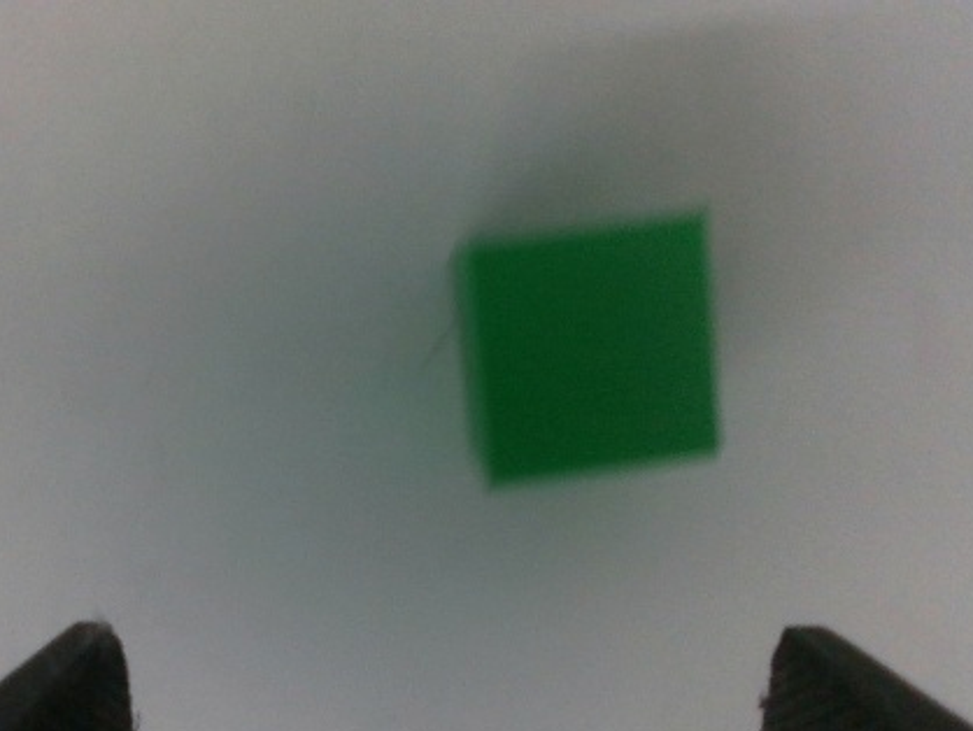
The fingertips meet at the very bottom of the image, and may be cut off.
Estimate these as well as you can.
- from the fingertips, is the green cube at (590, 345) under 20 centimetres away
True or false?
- True.
